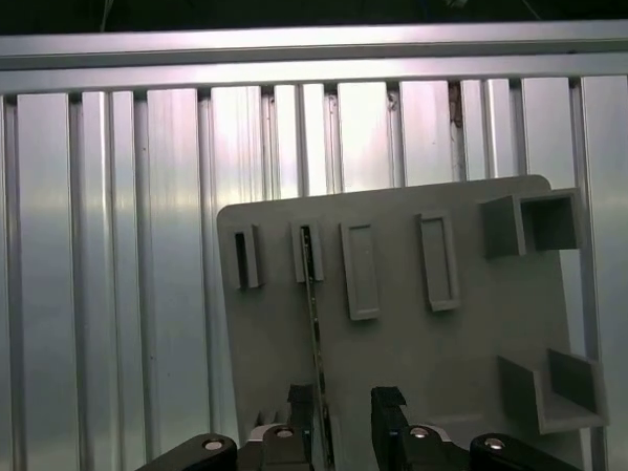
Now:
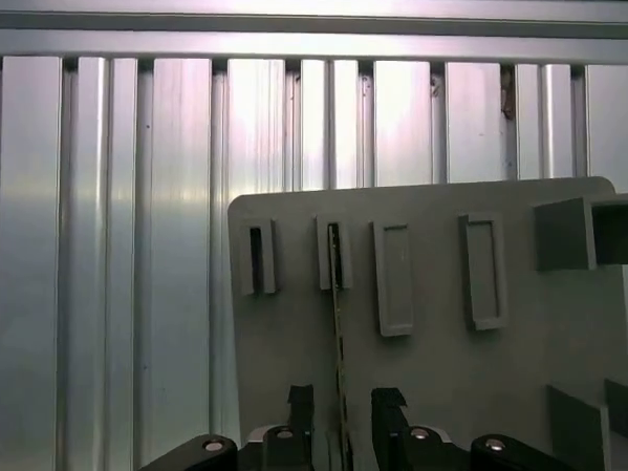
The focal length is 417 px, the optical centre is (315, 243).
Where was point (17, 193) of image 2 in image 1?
[34, 207]
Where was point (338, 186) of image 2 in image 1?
[310, 192]
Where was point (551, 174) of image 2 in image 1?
[496, 174]
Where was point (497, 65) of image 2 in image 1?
[445, 82]
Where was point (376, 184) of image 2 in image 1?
[344, 189]
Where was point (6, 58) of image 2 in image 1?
[20, 96]
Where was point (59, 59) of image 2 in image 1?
[65, 94]
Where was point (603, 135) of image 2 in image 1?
[539, 138]
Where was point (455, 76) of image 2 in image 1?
[409, 93]
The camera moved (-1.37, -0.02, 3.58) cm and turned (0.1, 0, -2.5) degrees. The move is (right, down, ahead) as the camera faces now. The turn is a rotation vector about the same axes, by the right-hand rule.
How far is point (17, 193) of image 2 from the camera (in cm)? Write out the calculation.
Match in image 1: (34, 207)
Lens distortion: small
Without the rotation = (34, 207) rotated by (-0.1, 0, 2.5) degrees = (36, 196)
Parallax in x = 36 − 17 = 19 px
Pixels from centre = 36 − 315 = -279 px
Depth = (focal length × move right − pixels from centre × move ahead) ÷ parallax = (417 × (-1.37) − (-279) × 3.58) ÷ 19 = (-571.29 − (-998.82)) ÷ 19 = 427.53 ÷ 19 = 22.5 cm
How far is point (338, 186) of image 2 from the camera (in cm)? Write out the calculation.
Match in image 1: (310, 192)
Lens distortion: small
Without the rotation = (310, 192) rotated by (-0.1, 0, 2.5) degrees = (312, 193)
Parallax in x = 312 − 338 = -26 px
Pixels from centre = 312 − 315 = -3 px
Depth = (focal length × move right − pixels from centre × move ahead) ÷ parallax = (417 × (-1.37) − (-3) × 3.58) ÷ (-26) = (-571.29 − (-10.74)) ÷ (-26) = -560.55 ÷ (-26) = 21.6 cm
